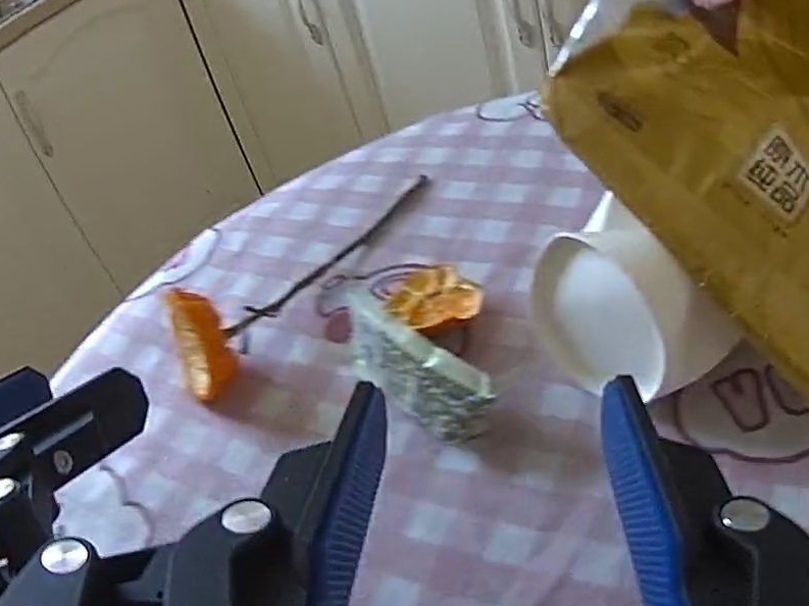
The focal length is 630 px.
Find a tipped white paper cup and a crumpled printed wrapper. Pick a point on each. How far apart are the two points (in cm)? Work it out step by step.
Tipped white paper cup: at (602, 302), depth ≈ 16.5 cm
Crumpled printed wrapper: at (422, 376), depth ≈ 17.3 cm
Difference in the image plane ≈ 5.3 cm
Depth difference = 17.3 − 16.5 = 0.8 cm
Total distance = √(difference in the image plane² + depth difference²) = √(5.3² + 0.8²) = 5.4 cm
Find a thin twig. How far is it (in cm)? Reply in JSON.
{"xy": [321, 269], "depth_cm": 25.1}
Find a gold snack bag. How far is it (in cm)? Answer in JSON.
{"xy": [790, 189], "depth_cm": 14.4}
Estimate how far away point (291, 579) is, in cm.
6.9
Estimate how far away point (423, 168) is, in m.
0.293
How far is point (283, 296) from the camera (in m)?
0.244
